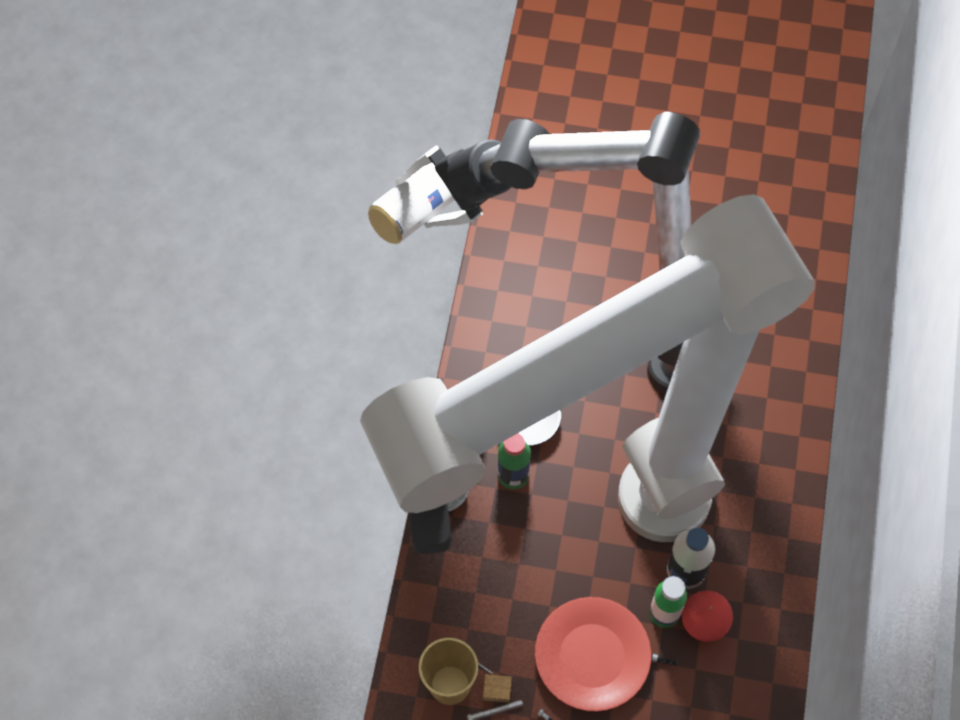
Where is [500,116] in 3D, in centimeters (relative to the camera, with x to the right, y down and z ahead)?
(3.4, -40.2, 266.1)

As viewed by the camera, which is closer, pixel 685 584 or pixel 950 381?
pixel 950 381

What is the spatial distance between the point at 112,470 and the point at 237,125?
86.5 cm

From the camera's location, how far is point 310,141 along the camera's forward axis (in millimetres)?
3651

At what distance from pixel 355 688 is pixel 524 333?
0.974 m

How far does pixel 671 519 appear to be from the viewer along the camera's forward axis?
2323mm

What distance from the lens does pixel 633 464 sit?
7.371ft

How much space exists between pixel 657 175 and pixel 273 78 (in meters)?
1.969

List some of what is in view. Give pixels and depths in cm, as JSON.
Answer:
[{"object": "cup", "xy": [448, 670], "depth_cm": 226.3}, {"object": "bottle", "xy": [668, 602], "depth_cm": 220.2}]

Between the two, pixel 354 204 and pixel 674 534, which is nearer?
pixel 674 534

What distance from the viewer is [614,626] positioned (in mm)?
2285

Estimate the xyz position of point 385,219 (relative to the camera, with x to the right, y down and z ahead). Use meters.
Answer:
(-0.131, -0.195, 2.236)

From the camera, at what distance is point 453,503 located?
2364 mm

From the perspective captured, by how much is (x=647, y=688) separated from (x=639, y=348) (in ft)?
2.338

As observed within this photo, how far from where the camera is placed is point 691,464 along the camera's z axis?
7.049 feet

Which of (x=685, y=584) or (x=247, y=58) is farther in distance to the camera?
(x=247, y=58)

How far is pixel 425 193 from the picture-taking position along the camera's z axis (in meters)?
2.254

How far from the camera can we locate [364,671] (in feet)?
10.278
